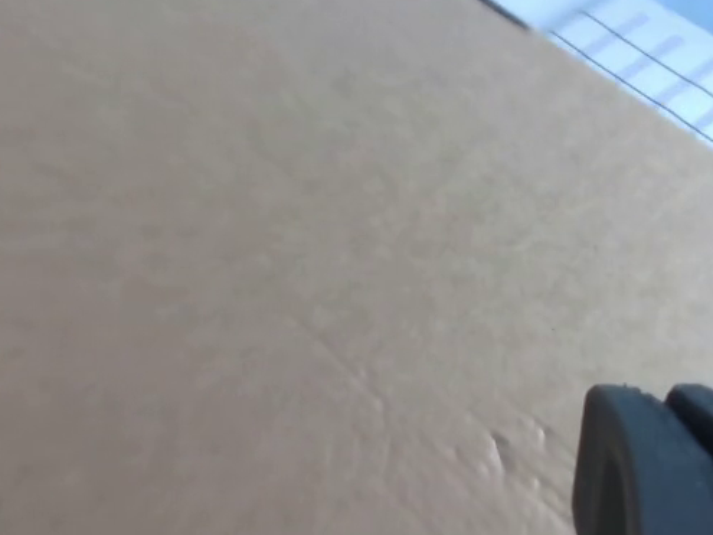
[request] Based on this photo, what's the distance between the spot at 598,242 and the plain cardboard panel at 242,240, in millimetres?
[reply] 132
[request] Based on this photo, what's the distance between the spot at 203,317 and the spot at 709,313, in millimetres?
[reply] 177
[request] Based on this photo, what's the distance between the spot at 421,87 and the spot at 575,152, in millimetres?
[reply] 71
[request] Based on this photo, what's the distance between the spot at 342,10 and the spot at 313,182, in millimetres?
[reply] 114
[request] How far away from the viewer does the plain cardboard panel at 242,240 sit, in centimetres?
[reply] 31.5
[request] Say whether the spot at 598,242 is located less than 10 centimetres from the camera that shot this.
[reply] No.
